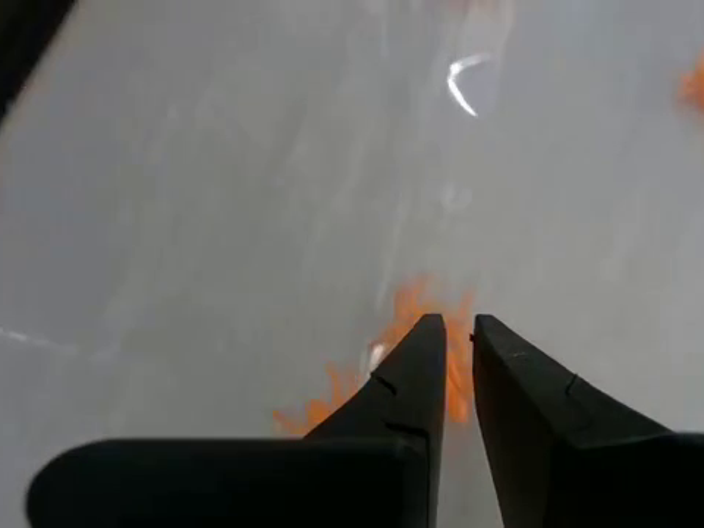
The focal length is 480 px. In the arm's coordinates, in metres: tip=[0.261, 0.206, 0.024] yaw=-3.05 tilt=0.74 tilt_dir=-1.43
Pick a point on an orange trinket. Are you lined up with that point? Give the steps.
Orange trinket: pixel (458, 364)
Where the gripper would land if lowered straight down: (462, 364)
Offset right in the image ≈ -0.001 m
Offset up in the image ≈ 0.000 m
Image right, in the arm's axes = (cos(yaw), sin(yaw)) = (cos(-3.05), sin(-3.05)) = (-0.996, -0.091)
Image up, in the arm's axes = (-sin(yaw), cos(yaw)) = (0.091, -0.996)
Move = offset right · image right + offset up · image up = -0.001 · (-0.996, -0.091) + 0.000 · (0.091, -0.996) = (0.001, 0.000) m
Target = tip + move = (0.261, 0.206) + (0.001, 0.000) = (0.262, 0.206) m
Distance to move = √(0.001² + 0.000²) = 0.001 m
Lined up (within 0.02 m)? 0.001 < 0.02, so yes
